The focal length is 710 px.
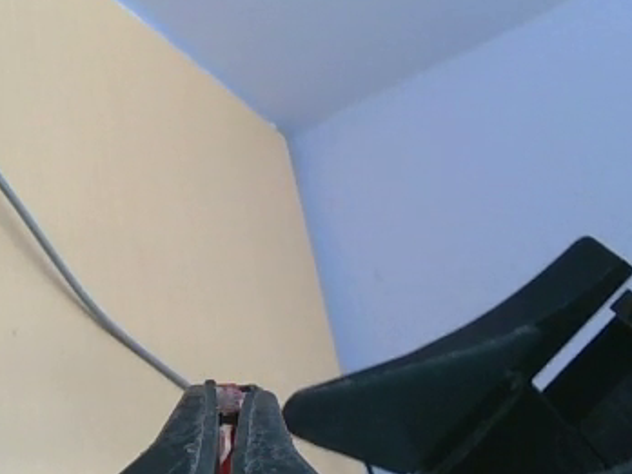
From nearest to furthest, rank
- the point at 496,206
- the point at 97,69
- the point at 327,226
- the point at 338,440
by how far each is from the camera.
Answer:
the point at 338,440 < the point at 97,69 < the point at 496,206 < the point at 327,226

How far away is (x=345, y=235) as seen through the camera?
101.2cm

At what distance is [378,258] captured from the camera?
3.220ft

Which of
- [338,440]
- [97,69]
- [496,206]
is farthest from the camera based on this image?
[496,206]

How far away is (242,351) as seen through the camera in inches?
28.30

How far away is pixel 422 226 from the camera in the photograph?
968 mm

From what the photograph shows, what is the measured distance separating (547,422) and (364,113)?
86.3 centimetres

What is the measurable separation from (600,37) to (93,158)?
65.9 centimetres

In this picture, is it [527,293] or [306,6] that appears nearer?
[527,293]

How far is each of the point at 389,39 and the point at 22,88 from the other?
52.7 centimetres

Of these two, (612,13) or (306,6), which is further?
(612,13)

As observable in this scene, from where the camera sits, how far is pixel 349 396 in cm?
20.9

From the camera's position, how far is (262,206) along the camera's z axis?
2.944 ft

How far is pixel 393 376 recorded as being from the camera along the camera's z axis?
0.212 meters

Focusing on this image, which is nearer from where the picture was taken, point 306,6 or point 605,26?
point 306,6

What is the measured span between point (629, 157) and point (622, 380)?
0.725 m

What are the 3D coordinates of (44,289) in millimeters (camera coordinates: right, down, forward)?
(-193, 37, 491)

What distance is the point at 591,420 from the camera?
221 mm

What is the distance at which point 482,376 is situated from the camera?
0.222 meters

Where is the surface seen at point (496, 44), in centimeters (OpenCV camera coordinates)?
(23.7, -25.2, 99.7)

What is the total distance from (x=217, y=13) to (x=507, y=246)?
44.8 centimetres

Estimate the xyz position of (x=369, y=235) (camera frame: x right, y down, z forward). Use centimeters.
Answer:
(7.2, 0.0, 99.7)

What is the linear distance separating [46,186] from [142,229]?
115 millimetres
